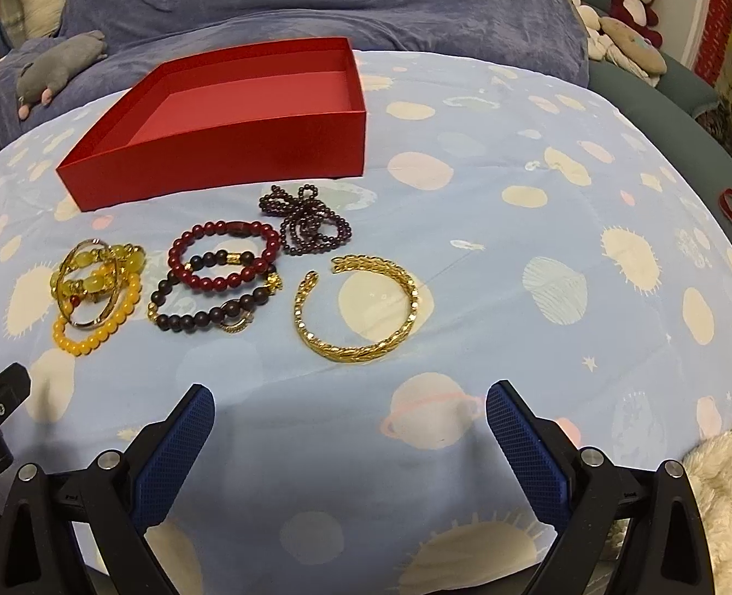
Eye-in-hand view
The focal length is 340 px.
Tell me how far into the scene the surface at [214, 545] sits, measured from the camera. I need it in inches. The estimated depth of the surface at [214, 545] from the camera is 3.9 inches.
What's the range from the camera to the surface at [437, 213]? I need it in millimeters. The surface at [437, 213] lies at roughly 205 millimeters from the camera.
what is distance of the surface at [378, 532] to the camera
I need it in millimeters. The distance between the lens and the surface at [378, 532] is 107 millimeters.
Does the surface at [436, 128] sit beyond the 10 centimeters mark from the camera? yes
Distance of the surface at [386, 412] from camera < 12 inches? yes
